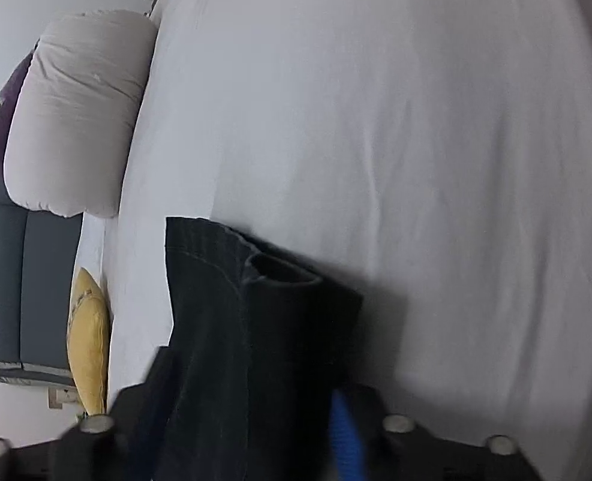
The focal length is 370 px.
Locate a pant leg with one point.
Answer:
[242,352]

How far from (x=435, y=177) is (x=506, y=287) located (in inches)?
2.00

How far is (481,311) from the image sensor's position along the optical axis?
0.366ft

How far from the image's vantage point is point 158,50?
0.853 m

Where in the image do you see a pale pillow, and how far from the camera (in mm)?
[80,113], 815 mm

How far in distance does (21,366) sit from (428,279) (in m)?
2.267

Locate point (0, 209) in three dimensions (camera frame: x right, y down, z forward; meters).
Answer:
(-1.557, -0.186, 1.510)

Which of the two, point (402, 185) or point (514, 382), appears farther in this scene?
point (402, 185)

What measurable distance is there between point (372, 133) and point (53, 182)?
3.107 ft

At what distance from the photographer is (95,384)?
98.2cm

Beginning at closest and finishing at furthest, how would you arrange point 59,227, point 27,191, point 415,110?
point 415,110 < point 27,191 < point 59,227

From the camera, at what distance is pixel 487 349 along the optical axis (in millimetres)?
107

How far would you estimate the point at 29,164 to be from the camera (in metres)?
0.797

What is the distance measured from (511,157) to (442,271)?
4.8 centimetres

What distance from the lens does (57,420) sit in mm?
1777

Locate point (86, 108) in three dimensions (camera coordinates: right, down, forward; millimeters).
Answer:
(-540, -358, 821)

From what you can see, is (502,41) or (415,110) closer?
(502,41)

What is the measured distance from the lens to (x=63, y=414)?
71.07 inches

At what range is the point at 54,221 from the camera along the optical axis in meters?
1.706
